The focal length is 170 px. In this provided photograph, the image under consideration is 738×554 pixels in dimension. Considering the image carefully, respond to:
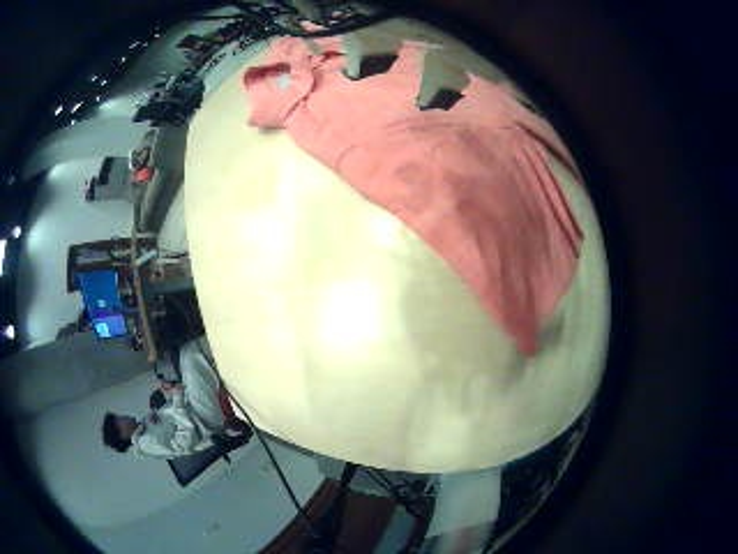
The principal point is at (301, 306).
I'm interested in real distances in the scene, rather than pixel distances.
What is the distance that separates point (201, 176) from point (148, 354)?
35.60 inches

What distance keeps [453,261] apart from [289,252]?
0.436ft

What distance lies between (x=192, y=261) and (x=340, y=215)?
0.288m

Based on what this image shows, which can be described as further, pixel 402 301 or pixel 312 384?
pixel 312 384

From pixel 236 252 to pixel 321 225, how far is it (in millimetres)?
121

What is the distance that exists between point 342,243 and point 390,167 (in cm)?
6.8

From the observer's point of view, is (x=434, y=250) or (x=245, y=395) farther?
(x=245, y=395)

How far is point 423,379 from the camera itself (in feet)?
0.367

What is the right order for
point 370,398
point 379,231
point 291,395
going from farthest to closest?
point 291,395
point 370,398
point 379,231

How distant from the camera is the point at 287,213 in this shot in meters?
0.151

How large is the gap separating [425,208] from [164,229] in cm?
382.5

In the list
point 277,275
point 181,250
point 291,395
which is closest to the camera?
point 277,275

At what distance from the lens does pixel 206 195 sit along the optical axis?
227mm

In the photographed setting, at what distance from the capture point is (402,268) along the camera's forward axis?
10.8 centimetres

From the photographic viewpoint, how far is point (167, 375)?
161.4 centimetres

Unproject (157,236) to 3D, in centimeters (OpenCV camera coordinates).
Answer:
(-310.0, -153.2, 286.1)

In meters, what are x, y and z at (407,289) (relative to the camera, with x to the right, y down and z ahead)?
(0.074, -0.012, 0.109)

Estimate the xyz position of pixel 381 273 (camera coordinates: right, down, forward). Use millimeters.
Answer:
(58, -25, 117)

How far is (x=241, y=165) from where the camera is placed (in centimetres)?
17.3

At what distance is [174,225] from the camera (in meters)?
2.161

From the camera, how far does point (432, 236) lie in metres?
0.089

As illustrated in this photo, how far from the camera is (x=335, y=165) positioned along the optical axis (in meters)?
0.110

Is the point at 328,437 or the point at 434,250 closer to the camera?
the point at 434,250
